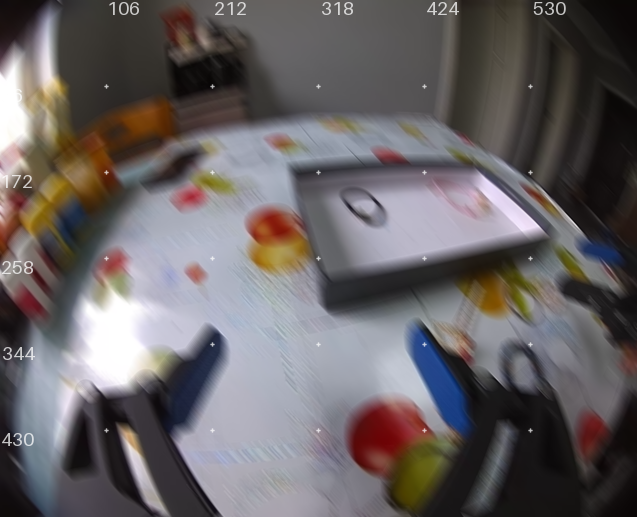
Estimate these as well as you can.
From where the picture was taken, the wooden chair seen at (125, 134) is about 50cm away.
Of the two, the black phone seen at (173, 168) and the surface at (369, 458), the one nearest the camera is the surface at (369, 458).
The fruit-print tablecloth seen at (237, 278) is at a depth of 21cm.
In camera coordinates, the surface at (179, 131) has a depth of 86cm.
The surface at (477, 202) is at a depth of 29cm.
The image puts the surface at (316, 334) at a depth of 17cm.
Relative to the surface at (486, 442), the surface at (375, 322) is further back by 14cm.
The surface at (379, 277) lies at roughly 17cm from the camera.
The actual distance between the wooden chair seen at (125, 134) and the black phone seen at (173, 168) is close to 38cm.
